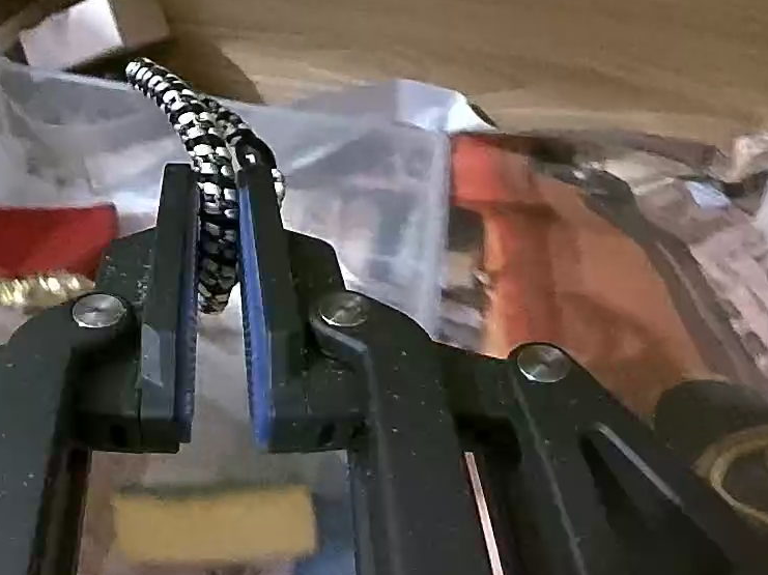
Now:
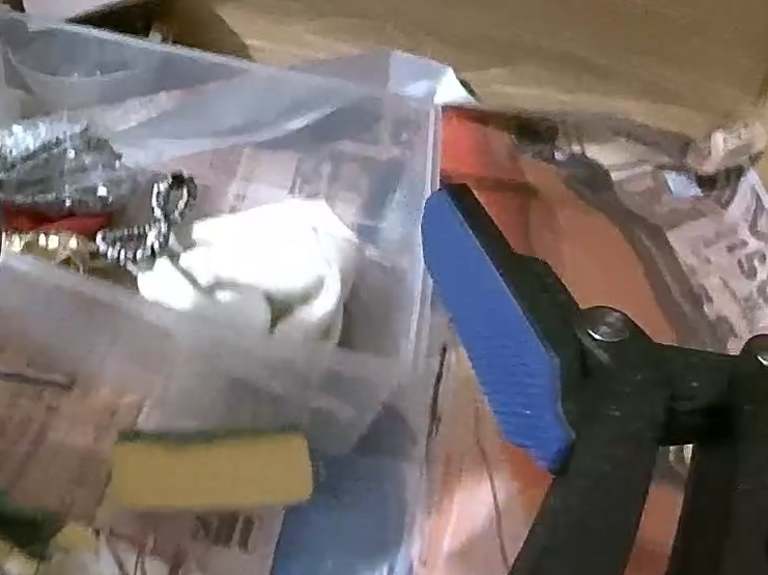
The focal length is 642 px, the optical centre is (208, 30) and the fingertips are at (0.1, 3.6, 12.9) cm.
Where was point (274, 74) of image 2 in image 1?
[278, 110]
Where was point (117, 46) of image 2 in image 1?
[116, 92]
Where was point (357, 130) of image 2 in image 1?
[367, 162]
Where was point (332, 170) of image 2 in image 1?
[342, 206]
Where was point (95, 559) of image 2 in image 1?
out of view
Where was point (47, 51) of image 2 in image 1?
[49, 100]
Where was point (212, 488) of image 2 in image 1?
[215, 540]
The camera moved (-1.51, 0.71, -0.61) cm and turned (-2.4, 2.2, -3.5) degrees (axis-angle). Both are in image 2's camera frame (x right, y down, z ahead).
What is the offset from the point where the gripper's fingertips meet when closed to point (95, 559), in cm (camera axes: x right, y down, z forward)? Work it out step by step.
Same point in image 1: out of view, so can't triangulate
Depth by eye: about 14.5 cm
Right of the camera: about -3.5 cm
Down from the camera: about 16.3 cm
From the fingertips = (right, down, depth) - fingertips = (-3.5, 16.3, 14.5) - (0.1, 3.6, 12.9) = (-3.6, 12.7, 1.6) cm
Would the fingertips close on that exact spot? no
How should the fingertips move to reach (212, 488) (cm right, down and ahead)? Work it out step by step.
Same point in image 1: (215, 540)
Lens distortion: too large to triangulate
Depth by eye: about 16.2 cm
Right of the camera: about 0.1 cm
Down from the camera: about 14.2 cm
From the fingertips = (right, down, depth) - fingertips = (0.1, 14.2, 16.2) - (0.1, 3.6, 12.9) = (0.0, 10.6, 3.3) cm
Would the fingertips close on that exact spot? no
